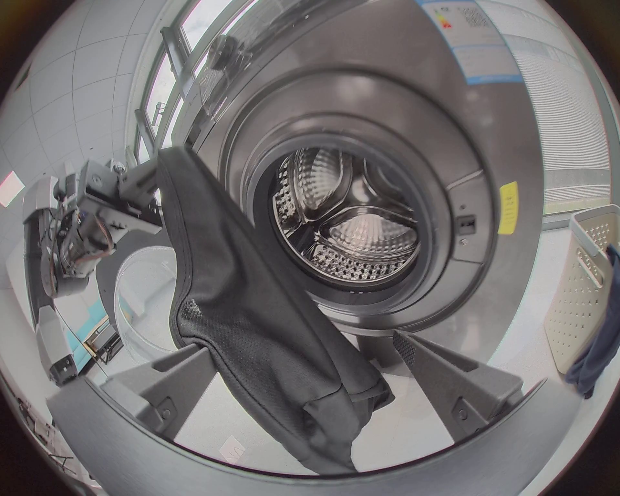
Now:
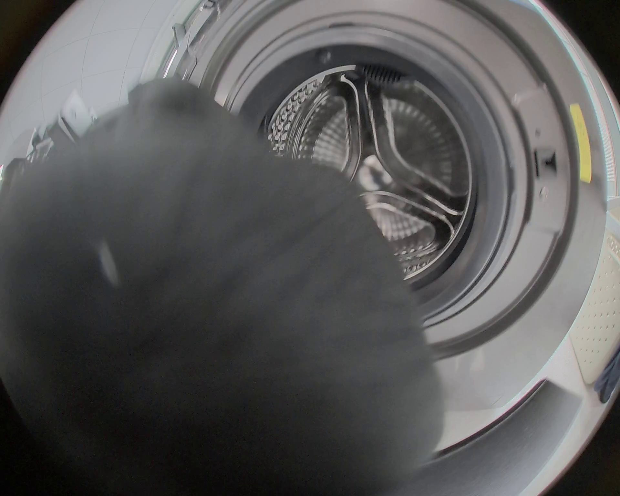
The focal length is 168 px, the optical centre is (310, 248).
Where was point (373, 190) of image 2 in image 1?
[364, 202]
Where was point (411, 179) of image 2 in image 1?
[395, 195]
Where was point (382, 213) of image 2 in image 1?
[371, 221]
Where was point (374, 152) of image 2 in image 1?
[363, 172]
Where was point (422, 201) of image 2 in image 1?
[405, 212]
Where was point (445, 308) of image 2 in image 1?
[401, 303]
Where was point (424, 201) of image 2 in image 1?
[406, 212]
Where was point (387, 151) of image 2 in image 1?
[374, 172]
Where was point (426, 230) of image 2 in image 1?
[408, 234]
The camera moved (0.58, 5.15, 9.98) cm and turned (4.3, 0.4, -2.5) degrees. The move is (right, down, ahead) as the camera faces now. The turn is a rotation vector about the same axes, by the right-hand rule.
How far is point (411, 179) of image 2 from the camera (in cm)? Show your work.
Match in image 1: (395, 195)
Lens distortion: too large to triangulate
Depth ≈ 32.6 cm
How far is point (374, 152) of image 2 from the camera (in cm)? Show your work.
Match in image 1: (363, 172)
Lens distortion: too large to triangulate
Depth ≈ 33.4 cm
